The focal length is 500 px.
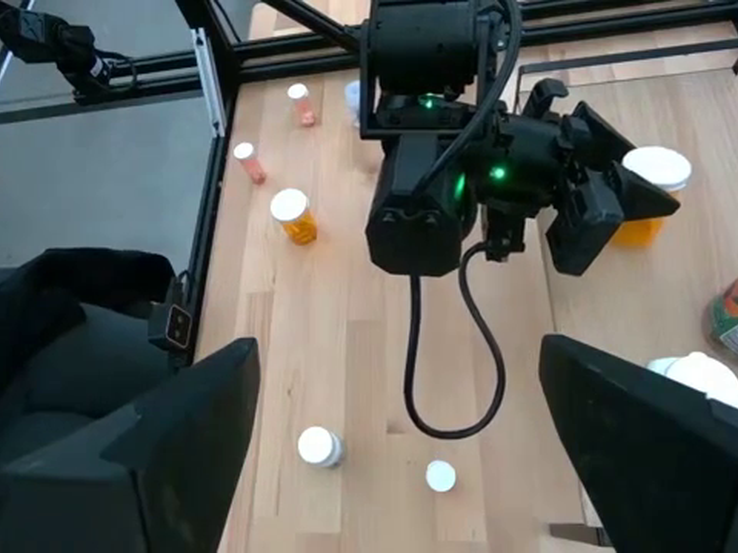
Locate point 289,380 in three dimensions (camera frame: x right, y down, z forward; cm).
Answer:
(-9.1, 11.9, 56.9)

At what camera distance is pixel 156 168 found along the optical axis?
6.234 feet

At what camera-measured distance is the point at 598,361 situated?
9.3 centimetres

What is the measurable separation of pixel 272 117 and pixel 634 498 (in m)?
0.760

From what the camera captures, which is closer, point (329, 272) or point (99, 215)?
point (329, 272)

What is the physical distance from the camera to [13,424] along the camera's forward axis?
0.677 m

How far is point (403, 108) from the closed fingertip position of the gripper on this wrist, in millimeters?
253

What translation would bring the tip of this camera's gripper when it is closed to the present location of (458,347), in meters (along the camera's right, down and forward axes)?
(0.091, 0.060, 0.447)

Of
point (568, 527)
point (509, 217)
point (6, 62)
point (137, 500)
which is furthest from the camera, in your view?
point (6, 62)

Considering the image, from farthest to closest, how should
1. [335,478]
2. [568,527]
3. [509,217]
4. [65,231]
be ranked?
[65,231] > [335,478] > [568,527] > [509,217]

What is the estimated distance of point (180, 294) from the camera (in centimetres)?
61.4

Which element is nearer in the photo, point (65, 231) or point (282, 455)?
point (282, 455)

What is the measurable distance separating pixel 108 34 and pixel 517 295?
8.148ft

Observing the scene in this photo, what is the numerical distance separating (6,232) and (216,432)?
225.2cm

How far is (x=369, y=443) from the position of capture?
525 mm

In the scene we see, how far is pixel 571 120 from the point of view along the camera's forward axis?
0.355 metres

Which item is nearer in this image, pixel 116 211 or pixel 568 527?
pixel 568 527

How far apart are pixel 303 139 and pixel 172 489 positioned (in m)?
0.705

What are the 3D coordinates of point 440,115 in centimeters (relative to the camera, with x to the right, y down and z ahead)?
(4.6, -10.3, 32.2)

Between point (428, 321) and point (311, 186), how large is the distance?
0.839 feet

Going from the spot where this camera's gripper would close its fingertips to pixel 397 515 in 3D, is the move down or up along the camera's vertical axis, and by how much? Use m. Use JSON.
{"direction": "down", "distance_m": 0.216}

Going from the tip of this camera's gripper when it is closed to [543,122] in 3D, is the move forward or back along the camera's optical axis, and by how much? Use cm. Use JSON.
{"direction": "forward", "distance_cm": 25.5}

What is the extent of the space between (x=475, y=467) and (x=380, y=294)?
218 mm

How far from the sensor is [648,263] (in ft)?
1.366

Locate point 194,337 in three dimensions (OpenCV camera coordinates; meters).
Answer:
(-0.216, 0.075, 0.613)

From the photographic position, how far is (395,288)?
0.601 meters

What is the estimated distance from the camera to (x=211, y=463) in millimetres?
82
